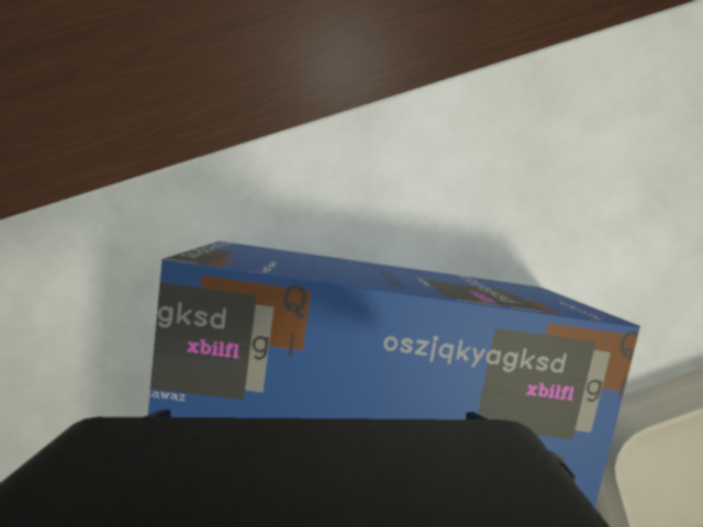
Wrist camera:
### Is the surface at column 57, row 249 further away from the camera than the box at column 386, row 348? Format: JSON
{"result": true}

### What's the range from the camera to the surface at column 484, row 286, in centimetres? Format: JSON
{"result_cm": 26.1}

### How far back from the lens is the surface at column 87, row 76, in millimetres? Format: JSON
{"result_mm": 1095}

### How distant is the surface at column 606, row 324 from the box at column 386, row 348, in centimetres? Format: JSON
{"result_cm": 10.9}

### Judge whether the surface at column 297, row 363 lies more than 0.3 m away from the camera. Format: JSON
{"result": false}

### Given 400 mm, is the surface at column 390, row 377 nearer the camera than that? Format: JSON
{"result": true}

